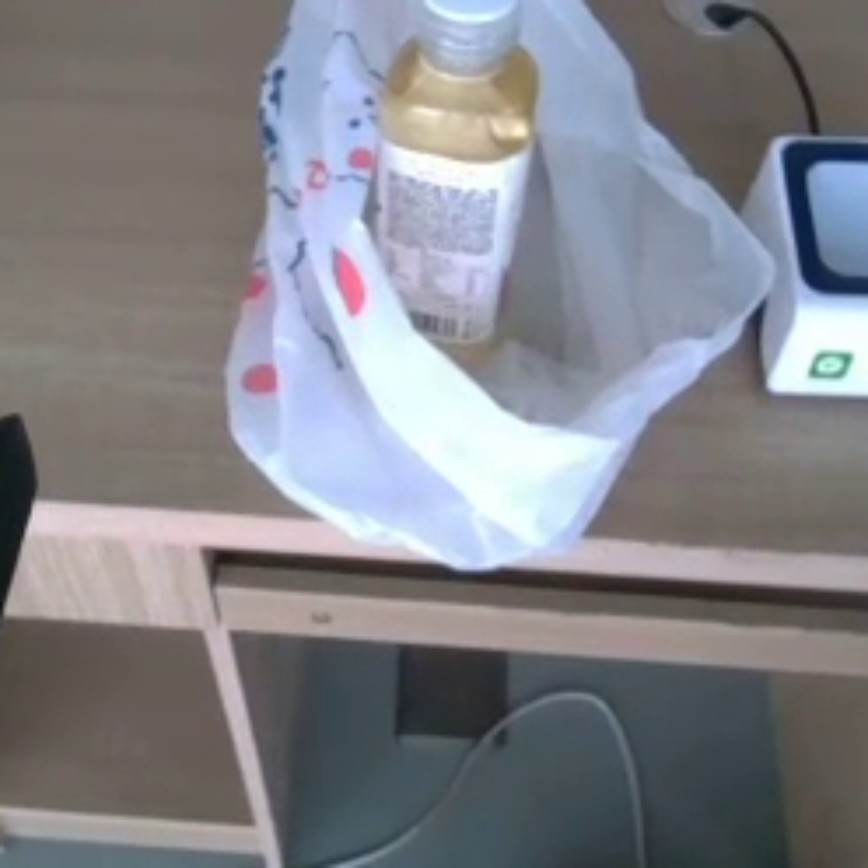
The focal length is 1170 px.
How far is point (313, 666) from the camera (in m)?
1.178
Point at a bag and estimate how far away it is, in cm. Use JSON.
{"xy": [456, 470], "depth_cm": 42.9}
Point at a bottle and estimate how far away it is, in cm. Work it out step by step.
Position in the image: (463, 71)
Opposite edges: (384, 151), (526, 173)
Apparent size = sqrt((526 - 384)^2 + (173 - 151)^2) = 144 px
True size ≈ 5.4 cm
Depth = focal length * true size / apparent size = 1170 * 5.4 / 144 = 43.9 cm
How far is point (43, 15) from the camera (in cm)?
66.9
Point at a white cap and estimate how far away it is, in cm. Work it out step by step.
Position in the image: (474, 5)
Opposite edges: (418, 17), (519, 17)
Apparent size = 519 - 418 = 101 px
True size ≈ 3.5 cm
Depth = focal length * true size / apparent size = 1170 * 3.5 / 101 = 40.5 cm
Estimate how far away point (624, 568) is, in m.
0.487
